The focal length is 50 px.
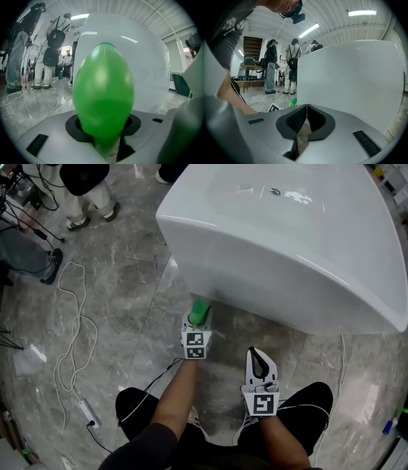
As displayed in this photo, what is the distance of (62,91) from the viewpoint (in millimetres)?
539

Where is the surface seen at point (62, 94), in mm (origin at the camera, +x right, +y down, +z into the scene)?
(-461, 143, 446)

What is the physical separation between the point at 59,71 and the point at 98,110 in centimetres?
330.2

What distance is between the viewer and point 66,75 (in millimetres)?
2323

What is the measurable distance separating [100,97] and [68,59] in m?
3.142

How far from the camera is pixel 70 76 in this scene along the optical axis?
8.035 feet

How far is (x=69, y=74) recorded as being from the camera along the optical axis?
7.855 feet

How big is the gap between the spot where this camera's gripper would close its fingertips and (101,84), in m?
0.085

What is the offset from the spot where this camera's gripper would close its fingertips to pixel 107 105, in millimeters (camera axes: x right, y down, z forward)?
(-4, -32, -69)

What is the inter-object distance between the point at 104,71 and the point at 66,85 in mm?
1174

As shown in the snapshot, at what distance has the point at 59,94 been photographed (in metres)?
0.445

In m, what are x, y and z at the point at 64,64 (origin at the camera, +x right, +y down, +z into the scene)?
(-2.153, -0.998, 2.183)

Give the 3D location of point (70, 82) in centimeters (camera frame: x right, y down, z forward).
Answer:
(-67.1, 0.8, 89.7)

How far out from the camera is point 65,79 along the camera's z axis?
7.581 feet

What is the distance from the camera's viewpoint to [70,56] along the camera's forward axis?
2219 millimetres

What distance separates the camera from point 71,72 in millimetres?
2415

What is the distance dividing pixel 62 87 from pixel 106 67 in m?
0.963

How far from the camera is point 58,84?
0.888 m
